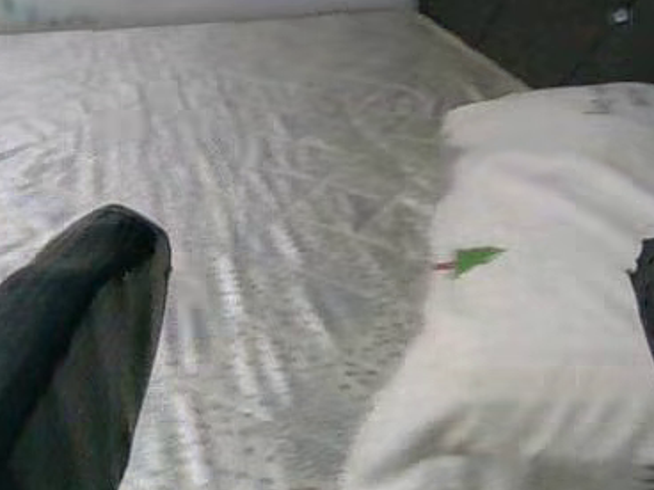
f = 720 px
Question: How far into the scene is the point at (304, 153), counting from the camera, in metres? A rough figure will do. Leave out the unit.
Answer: 0.99

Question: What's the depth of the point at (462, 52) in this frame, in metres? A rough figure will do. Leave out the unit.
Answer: 1.35

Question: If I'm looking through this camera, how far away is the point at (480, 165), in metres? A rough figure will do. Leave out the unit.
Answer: 0.68

